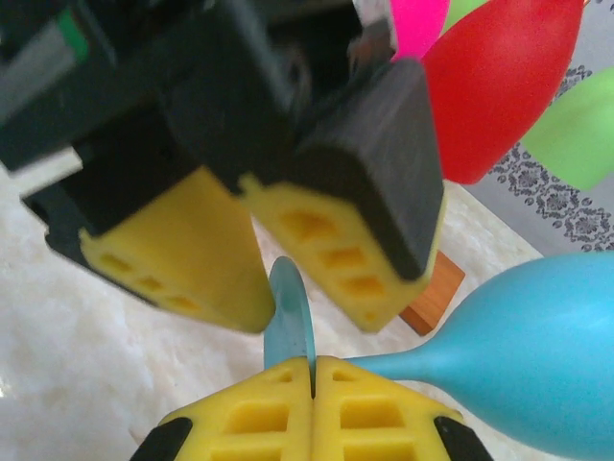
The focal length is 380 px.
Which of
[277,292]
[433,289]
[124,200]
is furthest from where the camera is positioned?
[433,289]

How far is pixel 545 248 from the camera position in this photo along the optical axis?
66.6 centimetres

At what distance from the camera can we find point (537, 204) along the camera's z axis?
0.65 meters

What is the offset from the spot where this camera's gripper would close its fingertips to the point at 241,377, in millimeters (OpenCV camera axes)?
(-50, 72, 190)

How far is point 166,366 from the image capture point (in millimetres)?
265

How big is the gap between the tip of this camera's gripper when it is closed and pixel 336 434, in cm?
3.4

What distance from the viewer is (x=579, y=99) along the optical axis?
311mm

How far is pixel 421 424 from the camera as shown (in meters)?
0.06

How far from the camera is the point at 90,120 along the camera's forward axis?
0.06m

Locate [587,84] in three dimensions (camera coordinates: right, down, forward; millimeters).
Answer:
(234, -125, 311)

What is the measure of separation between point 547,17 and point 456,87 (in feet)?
0.17

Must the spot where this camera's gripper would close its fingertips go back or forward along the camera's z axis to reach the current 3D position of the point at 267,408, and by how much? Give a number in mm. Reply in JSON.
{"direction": "back", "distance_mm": 22}

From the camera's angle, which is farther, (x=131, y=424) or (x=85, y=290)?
(x=85, y=290)

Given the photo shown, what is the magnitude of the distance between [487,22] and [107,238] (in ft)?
0.69

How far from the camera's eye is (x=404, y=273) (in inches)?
2.90

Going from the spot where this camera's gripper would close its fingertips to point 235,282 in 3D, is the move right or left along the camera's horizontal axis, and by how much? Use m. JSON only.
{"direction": "left", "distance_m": 0.024}

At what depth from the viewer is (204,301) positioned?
0.11 m

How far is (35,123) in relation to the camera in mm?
67

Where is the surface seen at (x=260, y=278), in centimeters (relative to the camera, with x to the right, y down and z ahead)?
(-1.6, 1.5, 13.1)

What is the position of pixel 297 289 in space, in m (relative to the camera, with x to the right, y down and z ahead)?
(-0.003, 0.016, 0.112)

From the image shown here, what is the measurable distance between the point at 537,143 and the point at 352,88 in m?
0.34

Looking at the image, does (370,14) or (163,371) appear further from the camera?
(163,371)

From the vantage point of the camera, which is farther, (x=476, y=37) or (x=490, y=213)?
(x=490, y=213)

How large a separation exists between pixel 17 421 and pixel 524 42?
0.34 m

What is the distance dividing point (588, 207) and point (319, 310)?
0.53 meters

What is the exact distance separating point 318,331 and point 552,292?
238mm

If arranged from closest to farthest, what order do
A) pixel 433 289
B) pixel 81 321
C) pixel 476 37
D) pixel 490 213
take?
pixel 476 37 < pixel 81 321 < pixel 433 289 < pixel 490 213
